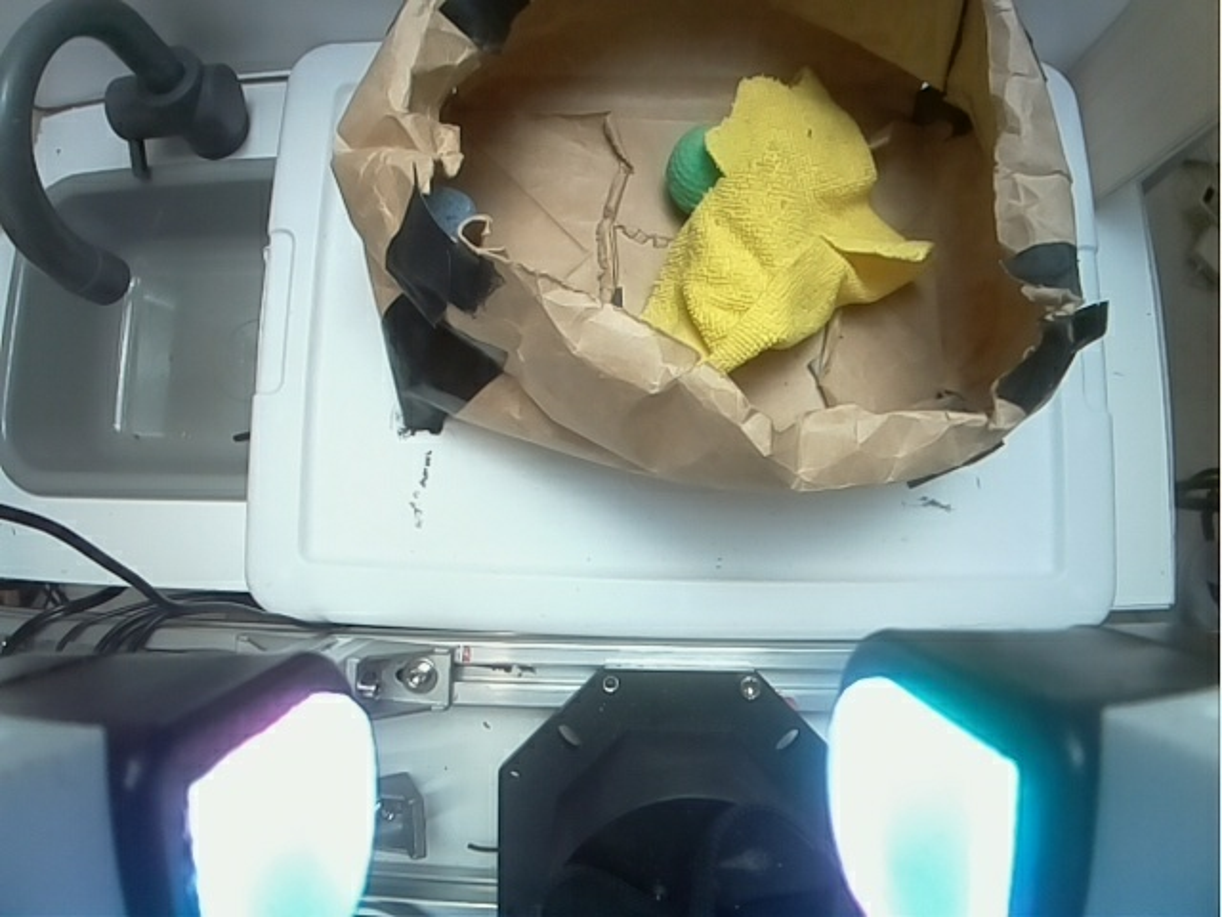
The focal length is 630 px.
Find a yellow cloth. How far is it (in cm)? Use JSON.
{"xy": [783, 220], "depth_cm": 24.3}
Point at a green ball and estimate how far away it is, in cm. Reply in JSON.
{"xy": [694, 163], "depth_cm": 27.2}
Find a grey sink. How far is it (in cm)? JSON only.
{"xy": [125, 362], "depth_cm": 33.5}
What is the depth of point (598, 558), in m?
0.28
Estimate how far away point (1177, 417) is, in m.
0.29
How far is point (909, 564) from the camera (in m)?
0.28
